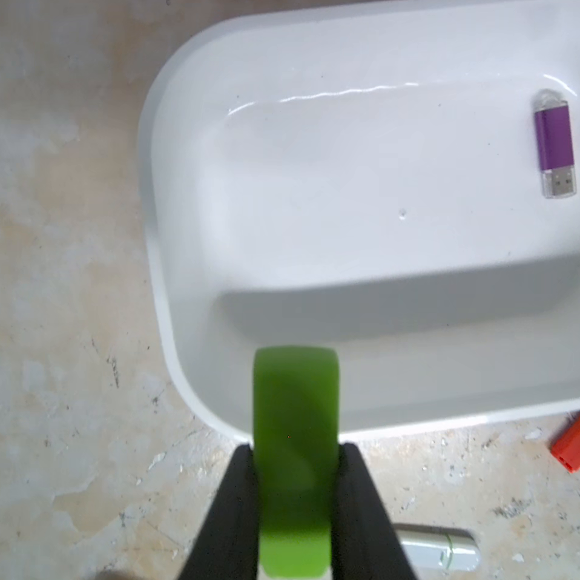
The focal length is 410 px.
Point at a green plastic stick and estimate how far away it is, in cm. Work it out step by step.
Pixel: (294, 373)
Edges: (254, 462), (337, 462)
Size in pixels = 337 - 254 = 83 px
Real size ≈ 1.7 cm
Depth = focal length * real size / size in pixels = 410 * 1.7 / 83 = 8.4 cm
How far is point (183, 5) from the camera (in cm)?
21.3
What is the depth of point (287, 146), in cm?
21.7
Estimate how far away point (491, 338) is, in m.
0.228
